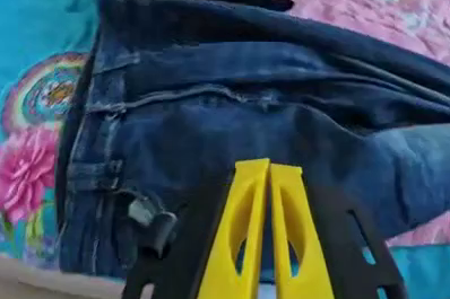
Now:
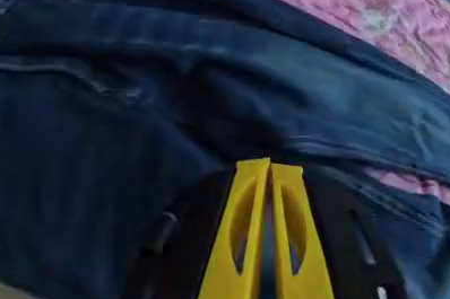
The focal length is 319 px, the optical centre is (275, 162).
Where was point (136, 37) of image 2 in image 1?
[260, 68]
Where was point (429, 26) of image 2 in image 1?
out of view
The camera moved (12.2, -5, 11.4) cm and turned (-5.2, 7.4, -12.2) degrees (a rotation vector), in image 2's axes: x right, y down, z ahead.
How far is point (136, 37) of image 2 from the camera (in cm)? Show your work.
Same point in image 1: (260, 68)
Lens distortion: too large to triangulate
Depth: about 33.0 cm
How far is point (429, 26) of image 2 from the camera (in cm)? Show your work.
Same point in image 1: out of view, so can't triangulate
Depth: about 79.0 cm
